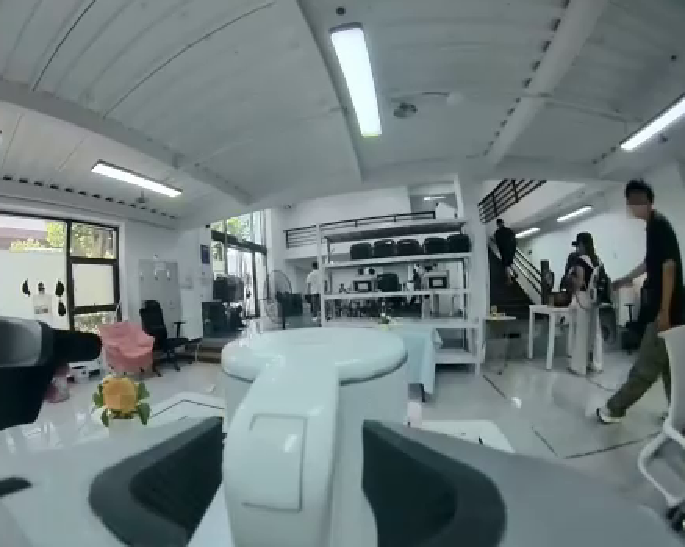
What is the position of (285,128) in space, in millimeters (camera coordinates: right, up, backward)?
(-551, 1578, -2347)

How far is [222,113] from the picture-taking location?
1.89 metres

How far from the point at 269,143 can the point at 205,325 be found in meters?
3.81

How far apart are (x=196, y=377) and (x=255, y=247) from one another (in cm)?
364.0

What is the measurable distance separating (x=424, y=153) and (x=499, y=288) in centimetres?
372.9

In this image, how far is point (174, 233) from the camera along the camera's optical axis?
4069mm

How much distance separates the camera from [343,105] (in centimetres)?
199.1

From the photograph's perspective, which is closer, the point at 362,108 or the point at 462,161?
the point at 362,108

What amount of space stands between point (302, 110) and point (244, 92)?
580 mm

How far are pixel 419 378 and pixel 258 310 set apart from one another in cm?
464.4

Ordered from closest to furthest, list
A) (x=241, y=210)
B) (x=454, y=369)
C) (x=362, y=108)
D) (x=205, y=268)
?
1. (x=362, y=108)
2. (x=454, y=369)
3. (x=241, y=210)
4. (x=205, y=268)

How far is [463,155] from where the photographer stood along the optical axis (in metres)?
3.17

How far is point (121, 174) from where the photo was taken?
1729mm

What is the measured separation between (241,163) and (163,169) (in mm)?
1052

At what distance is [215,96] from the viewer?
1660 mm

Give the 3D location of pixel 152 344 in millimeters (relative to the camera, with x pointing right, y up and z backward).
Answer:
(-2606, -934, -2496)

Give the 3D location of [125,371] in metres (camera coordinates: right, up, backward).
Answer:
(-2.861, -1.248, -2.144)

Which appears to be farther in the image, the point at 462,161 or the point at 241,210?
the point at 241,210

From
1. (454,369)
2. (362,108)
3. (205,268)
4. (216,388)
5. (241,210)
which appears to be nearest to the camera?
(362,108)

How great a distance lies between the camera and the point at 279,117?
215.4cm

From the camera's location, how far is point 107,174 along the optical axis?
5.326 ft

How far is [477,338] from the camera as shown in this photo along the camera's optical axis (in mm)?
2652
